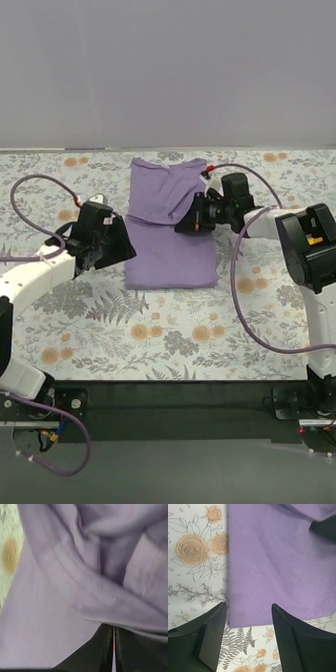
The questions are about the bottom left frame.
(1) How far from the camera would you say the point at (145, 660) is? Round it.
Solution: 8 cm.
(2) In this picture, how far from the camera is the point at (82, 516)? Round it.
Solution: Close to 17 cm.
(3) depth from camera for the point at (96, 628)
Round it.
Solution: That's 17 cm.
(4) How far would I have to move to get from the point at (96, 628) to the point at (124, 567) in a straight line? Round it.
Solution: 5 cm or so.
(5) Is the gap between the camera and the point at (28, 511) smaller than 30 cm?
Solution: yep
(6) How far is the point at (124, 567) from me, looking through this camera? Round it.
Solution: 15 cm, roughly.
